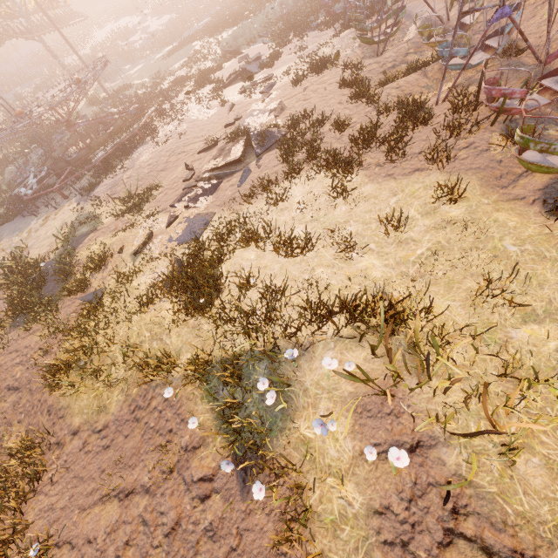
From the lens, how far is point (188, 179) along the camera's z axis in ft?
40.9

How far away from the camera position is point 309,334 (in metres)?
5.31

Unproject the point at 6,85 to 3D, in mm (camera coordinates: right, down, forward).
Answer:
(-45166, -32014, 46250)

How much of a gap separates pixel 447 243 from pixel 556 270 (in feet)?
5.65

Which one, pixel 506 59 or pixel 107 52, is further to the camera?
pixel 107 52

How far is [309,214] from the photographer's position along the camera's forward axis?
8.09m

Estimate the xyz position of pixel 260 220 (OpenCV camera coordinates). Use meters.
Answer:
(-0.59, -1.86, 8.83)

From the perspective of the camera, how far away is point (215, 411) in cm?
470

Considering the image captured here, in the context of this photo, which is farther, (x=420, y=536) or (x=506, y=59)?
(x=506, y=59)

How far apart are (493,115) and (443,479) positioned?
8.99 metres

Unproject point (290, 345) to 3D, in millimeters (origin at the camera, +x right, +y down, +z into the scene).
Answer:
(221, 1255, 5250)

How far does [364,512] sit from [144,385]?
4.98m

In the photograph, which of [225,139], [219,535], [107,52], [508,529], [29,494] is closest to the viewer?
[508,529]

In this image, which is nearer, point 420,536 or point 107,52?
point 420,536

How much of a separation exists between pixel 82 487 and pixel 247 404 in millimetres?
4025

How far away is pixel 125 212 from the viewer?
42.3 ft

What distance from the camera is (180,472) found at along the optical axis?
489 cm

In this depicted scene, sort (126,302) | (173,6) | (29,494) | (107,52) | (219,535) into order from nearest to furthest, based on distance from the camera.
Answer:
(219,535) < (29,494) < (126,302) < (107,52) < (173,6)

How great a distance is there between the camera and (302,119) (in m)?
11.8

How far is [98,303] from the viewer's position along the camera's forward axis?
28.5ft

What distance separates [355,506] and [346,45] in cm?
2006

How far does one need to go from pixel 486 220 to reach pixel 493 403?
11.9ft

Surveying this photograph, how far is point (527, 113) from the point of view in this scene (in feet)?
24.8
